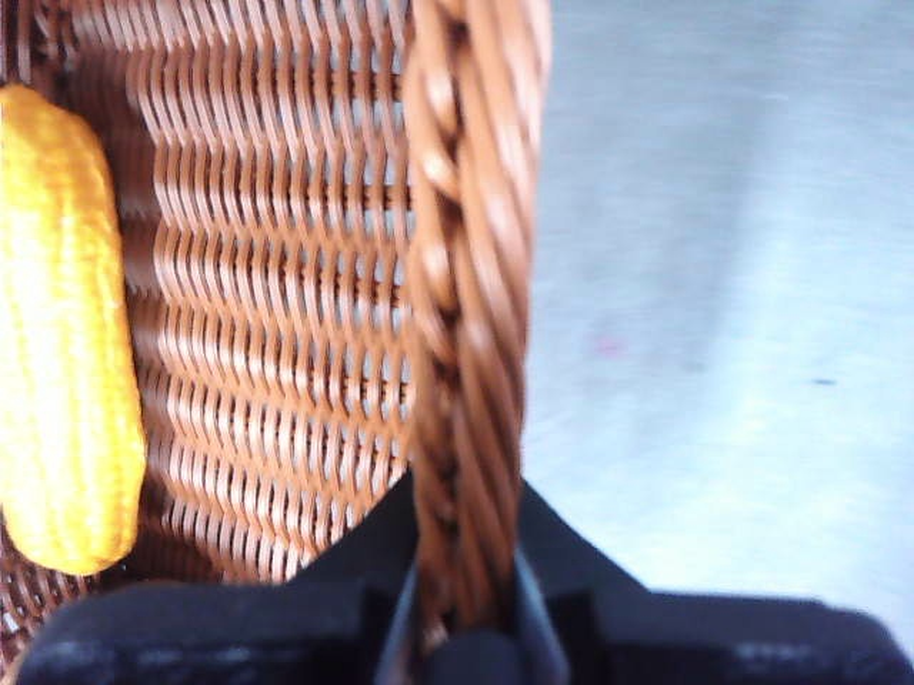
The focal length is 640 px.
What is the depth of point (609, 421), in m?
0.292
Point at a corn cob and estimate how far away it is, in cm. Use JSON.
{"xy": [64, 327], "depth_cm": 19.0}
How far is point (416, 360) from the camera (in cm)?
8.8
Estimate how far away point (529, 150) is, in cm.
7.8
